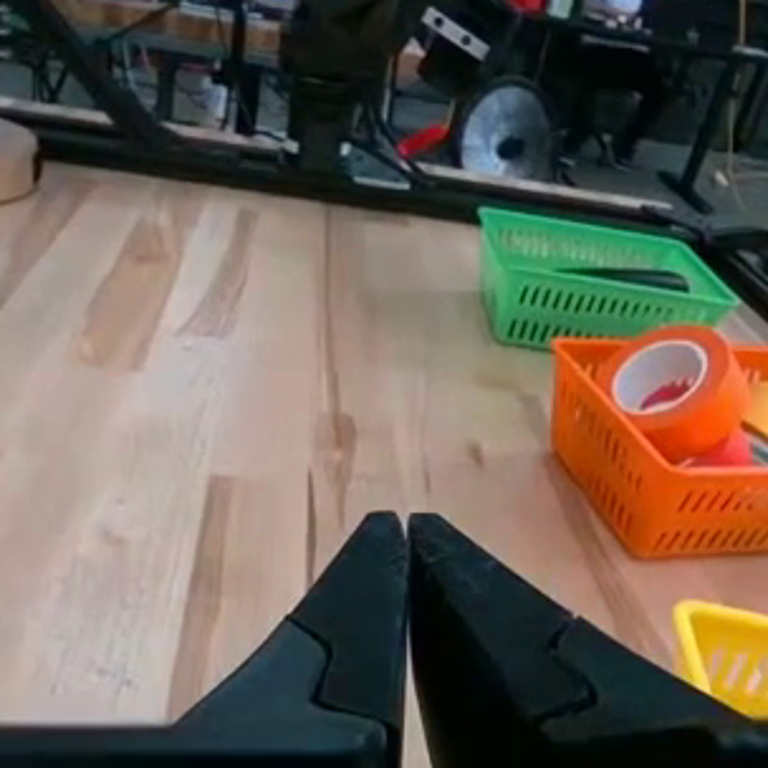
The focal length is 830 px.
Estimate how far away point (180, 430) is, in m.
0.387
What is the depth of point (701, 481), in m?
0.327
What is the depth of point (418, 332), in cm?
52.4
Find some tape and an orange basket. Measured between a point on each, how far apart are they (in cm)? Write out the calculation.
Tape: pixel (678, 382), depth ≈ 37.0 cm
Orange basket: pixel (678, 511), depth ≈ 33.9 cm
Difference across the image ≈ 5.6 cm
Depth difference = 37.0 - 33.9 = 3.1 cm
Straight-line distance = √(difference across the image² + depth difference²) = √(5.6² + 3.1²) = 6.4 cm
